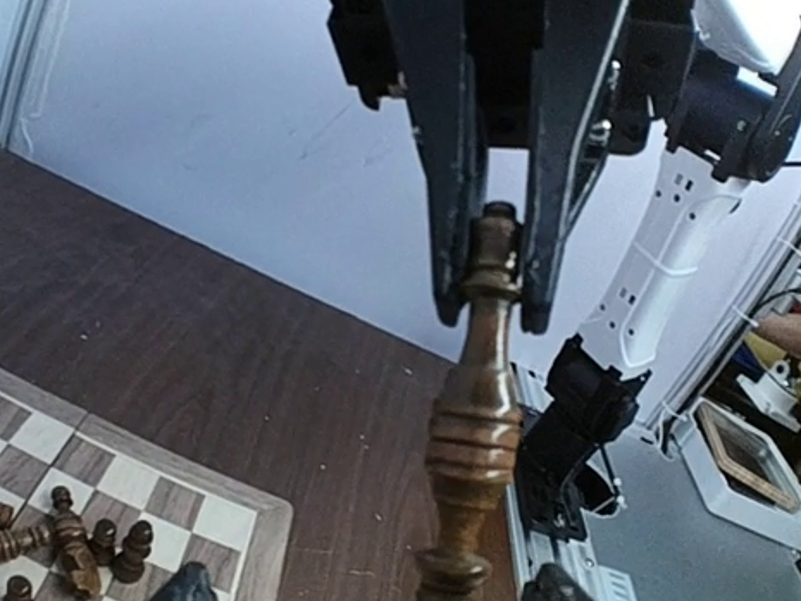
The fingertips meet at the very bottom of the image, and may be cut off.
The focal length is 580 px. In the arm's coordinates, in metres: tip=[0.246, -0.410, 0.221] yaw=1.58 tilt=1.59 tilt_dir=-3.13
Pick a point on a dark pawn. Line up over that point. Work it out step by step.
Dark pawn: pixel (128, 565)
Where the gripper would land: below the picture
Gap right in the picture ≈ -0.056 m
Gap up in the picture ≈ 0.107 m
Picture right, in the arm's axes = (cos(yaw), sin(yaw)) = (cos(1.58), sin(1.58)) = (-0.009, 1.000)
Picture up, in the arm's axes = (-sin(yaw), cos(yaw)) = (-1.000, -0.009)
Move = gap right × picture right + gap up × picture up = -0.056 × (-0.009, 1.000) + 0.107 × (-1.000, -0.009) = (-0.106, -0.057) m
New position = tip + move = (0.246, -0.410) + (-0.106, -0.057) = (0.140, -0.467) m
Distance to move = √((-0.106)² + (-0.057)²) = 0.120 m
Already lined up (within 0.02 m)? 0.120 ≥ 0.02, so no
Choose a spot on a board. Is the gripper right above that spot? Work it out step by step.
Board: pixel (16, 441)
Where the gripper would land: below the picture
Gap right in the picture ≈ -0.146 m
Gap up in the picture ≈ 0.160 m
Picture right, in the arm's axes = (cos(yaw), sin(yaw)) = (cos(1.58), sin(1.58)) = (-0.009, 1.000)
Picture up, in the arm's axes = (-sin(yaw), cos(yaw)) = (-1.000, -0.009)
Move = gap right × picture right + gap up × picture up = -0.146 × (-0.009, 1.000) + 0.160 × (-1.000, -0.009) = (-0.159, -0.147) m
New position = tip + move = (0.246, -0.410) + (-0.159, -0.147) = (0.087, -0.557) m
Distance to move = √((-0.159)² + (-0.147)²) = 0.217 m
Lined up (within 0.02 m)? 0.217 ≥ 0.02, so no
